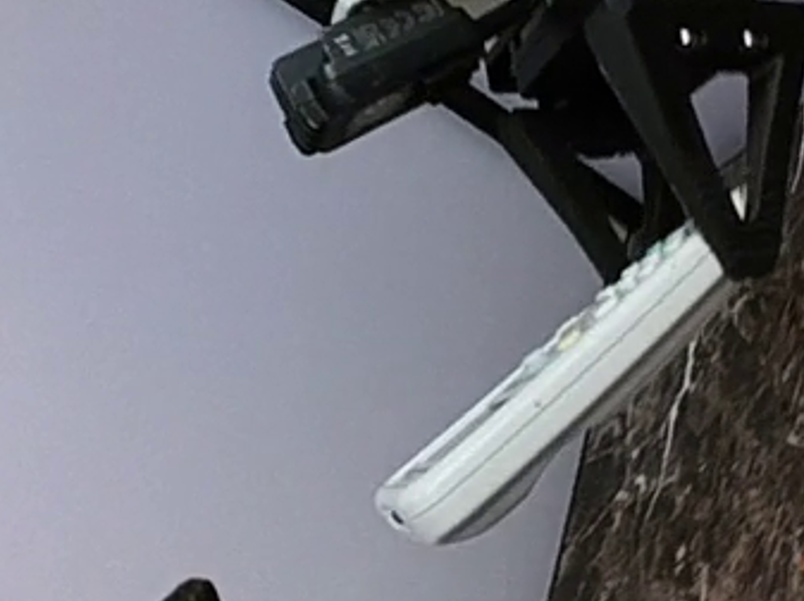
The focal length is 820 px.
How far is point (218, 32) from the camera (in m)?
0.879
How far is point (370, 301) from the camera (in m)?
0.813
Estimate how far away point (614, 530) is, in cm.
68.1
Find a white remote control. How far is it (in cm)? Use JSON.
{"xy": [461, 485], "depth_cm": 16.9}
